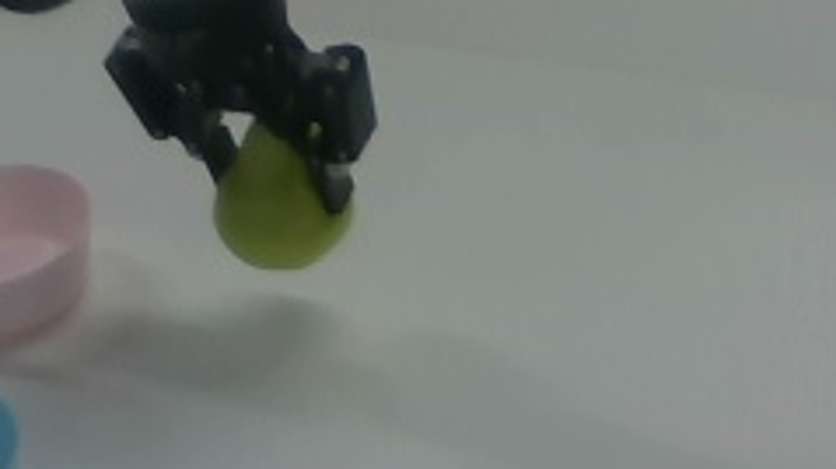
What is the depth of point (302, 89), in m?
1.068
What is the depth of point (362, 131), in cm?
105.8
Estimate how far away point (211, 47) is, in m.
1.001
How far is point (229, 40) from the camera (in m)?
1.001
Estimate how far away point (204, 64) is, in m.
1.008
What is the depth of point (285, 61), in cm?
102.5
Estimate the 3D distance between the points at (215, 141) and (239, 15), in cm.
12.9
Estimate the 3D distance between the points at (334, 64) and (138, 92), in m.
0.120
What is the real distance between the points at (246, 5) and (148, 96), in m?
0.115
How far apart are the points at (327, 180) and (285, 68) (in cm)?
7.9
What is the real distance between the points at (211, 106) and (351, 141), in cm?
7.8
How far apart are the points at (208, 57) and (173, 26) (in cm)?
2.4
